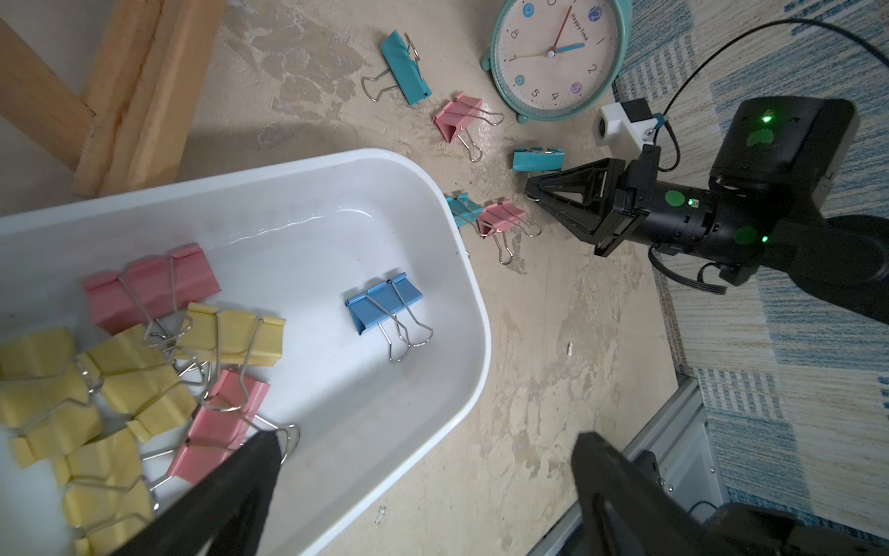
Moving a pointer leftward across the image, is the pink clip at (x=115, y=311) reached after the blue binder clip at (x=396, y=51)? -> yes
If you moved straight from the lens to each object at the same pace, which trip, to the pink clip at (x=115, y=311) or the blue binder clip at (x=396, y=51), would be slower? -> the blue binder clip
Keeping the pink clip at (x=115, y=311) visible while masking the blue binder clip at (x=396, y=51), from which side of the image should a card slide in: left or right? -> right
Printing this photo line by line beginning at the top, would the blue binder clip at (x=396, y=51) start printing earlier than the pink clip at (x=115, y=311)? -> yes
